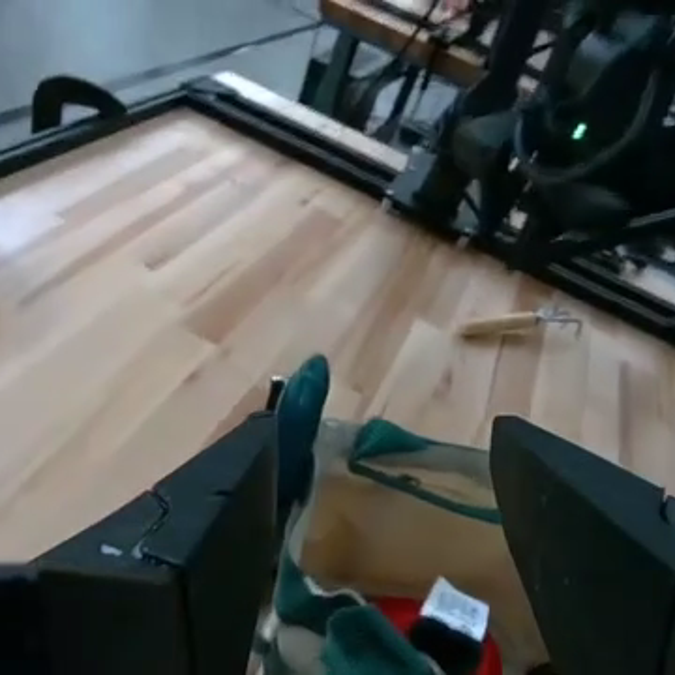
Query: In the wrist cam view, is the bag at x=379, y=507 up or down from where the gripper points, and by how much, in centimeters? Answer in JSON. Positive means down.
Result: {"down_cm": 13.0}
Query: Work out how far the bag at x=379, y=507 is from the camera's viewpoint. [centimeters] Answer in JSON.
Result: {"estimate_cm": 31.2}
